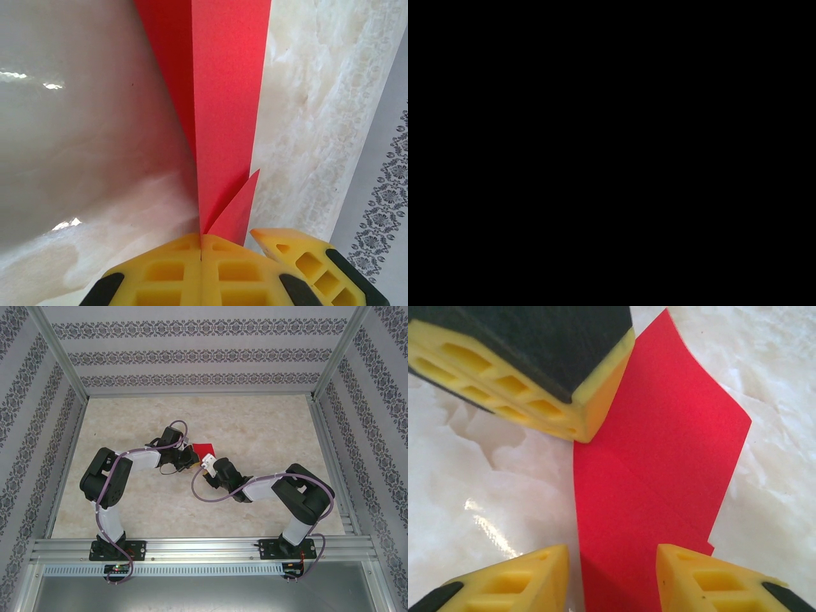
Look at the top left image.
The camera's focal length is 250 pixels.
What does the arm have to do, in the gripper's frame, to bring its fingertips to the paper at x=223, y=107?
1: right 9mm / down 41mm / forward 42mm 2: right 9mm / up 41mm / forward 42mm
=> 2
